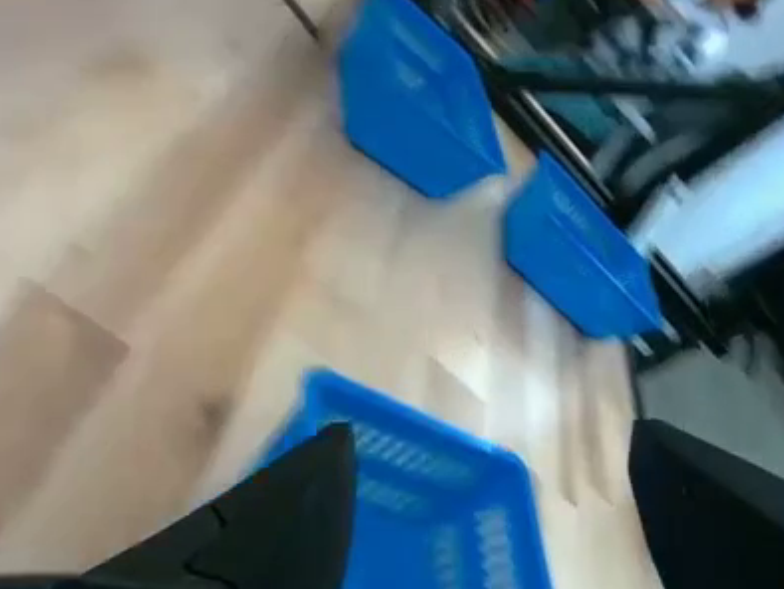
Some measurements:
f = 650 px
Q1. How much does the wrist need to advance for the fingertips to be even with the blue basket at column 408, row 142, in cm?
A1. The gripper's remaining advance to be level with the blue basket at column 408, row 142 is 35.9cm.

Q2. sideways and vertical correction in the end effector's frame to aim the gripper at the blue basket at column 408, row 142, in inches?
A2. In gripper coordinates, pointing the fingers straight at the blue basket at column 408, row 142 calls for a shift of 1.1in left and 1.2in up.

